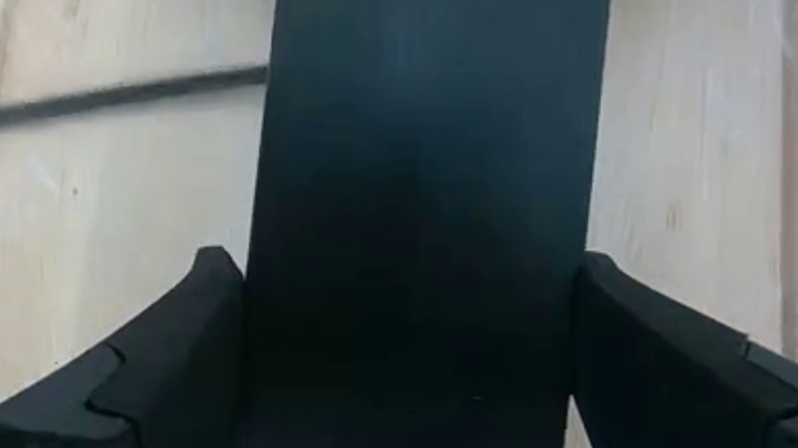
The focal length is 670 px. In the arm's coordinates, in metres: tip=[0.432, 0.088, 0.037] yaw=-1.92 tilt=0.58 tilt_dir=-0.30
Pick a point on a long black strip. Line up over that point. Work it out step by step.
Long black strip: at (5, 116)
Going straight down, the gripper lands at: (417, 290)
Offset right in the image ≈ -0.094 m
Offset up in the image ≈ 0.042 m
Image right, in the arm's axes = (cos(yaw), sin(yaw)) = (cos(-1.92), sin(-1.92)) = (-0.342, -0.940)
Image up, in the arm's axes = (-sin(yaw), cos(yaw)) = (0.940, -0.342)
Move = offset right × image right + offset up × image up = -0.094 × (-0.342, -0.940) + 0.042 × (0.940, -0.342) = (0.072, 0.074) m
Target = tip + move = (0.432, 0.088) + (0.072, 0.074) = (0.504, 0.162) m
Length of the move = √(0.072² + 0.074²) = 0.103 m
Lined up before the move (within 0.02 m)? 0.103 ≥ 0.02, so no
